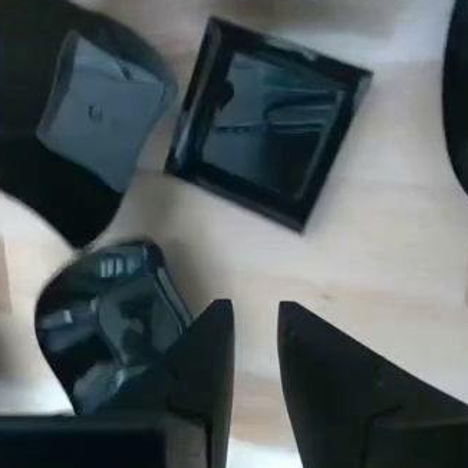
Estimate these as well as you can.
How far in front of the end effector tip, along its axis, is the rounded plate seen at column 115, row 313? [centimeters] 9.4cm
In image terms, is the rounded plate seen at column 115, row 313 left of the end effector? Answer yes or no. yes
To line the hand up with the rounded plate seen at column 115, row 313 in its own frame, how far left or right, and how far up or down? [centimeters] left 5.5cm and down 5.2cm
